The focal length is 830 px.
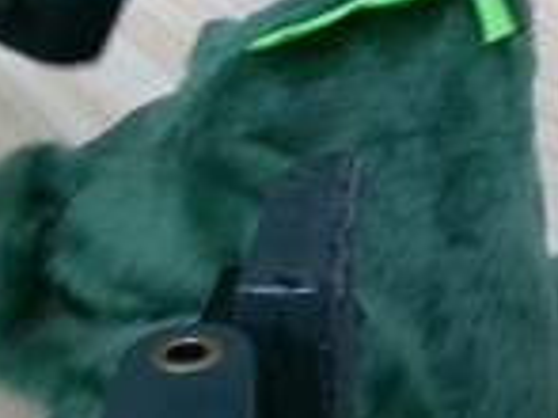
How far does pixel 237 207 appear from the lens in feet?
0.515

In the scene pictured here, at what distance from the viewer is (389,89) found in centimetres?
13.9

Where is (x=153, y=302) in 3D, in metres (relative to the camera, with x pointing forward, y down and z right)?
(0.161, 0.017, -0.023)

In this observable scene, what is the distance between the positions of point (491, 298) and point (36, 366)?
9.7 cm

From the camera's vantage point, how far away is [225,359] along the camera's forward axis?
6.9 cm

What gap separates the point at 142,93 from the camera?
0.965 feet

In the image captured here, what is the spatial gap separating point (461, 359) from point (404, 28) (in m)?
0.056

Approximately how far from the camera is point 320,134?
14.7cm

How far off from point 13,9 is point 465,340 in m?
0.113

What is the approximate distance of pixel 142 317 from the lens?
164 millimetres

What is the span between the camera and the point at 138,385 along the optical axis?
0.066 metres

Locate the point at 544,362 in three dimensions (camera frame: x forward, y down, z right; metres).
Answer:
(0.120, 0.023, 0.040)

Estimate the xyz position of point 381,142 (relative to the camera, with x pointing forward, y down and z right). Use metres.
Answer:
(0.139, -0.011, 0.018)

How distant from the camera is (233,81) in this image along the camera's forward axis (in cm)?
15.4

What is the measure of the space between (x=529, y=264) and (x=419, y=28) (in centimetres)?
4.4

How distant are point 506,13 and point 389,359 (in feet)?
0.192

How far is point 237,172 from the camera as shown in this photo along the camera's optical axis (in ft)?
0.511
